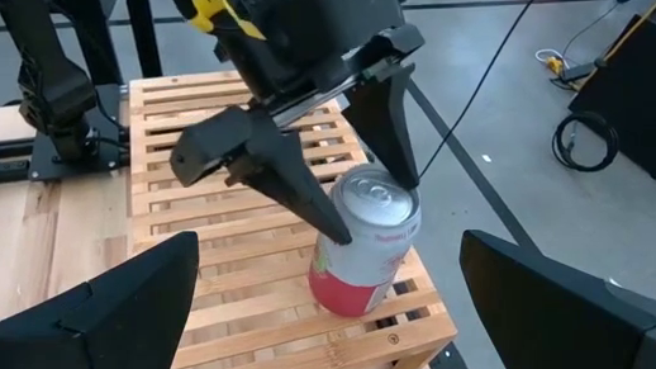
- How far apart, point to point, are point (142, 34) and the pink can at (365, 255)? Reply in plain English.
- Measured in 3D, the distance from point (142, 34) to the pink can at (365, 255) is 145 centimeters.
- How far is point (234, 117) located from point (379, 95)? Reply in plain English.
- Taking depth into account, point (234, 117) and point (379, 95) are 11 centimeters apart.
- distance from camera to the pink can at (365, 255)? Reply in plain English.
- The camera sees the pink can at (365, 255) at a depth of 28 centimeters.
- Say the depth of point (318, 94). Reply in plain English.
- The z-distance from the camera to point (318, 94) is 25 centimeters.
- Quick one: point (379, 95) nearer the lens than point (247, 179)? Answer yes or no.
- no
- depth from camera for point (142, 34)
Reply in plain English.
- Point (142, 34) sits 141 centimeters from the camera.
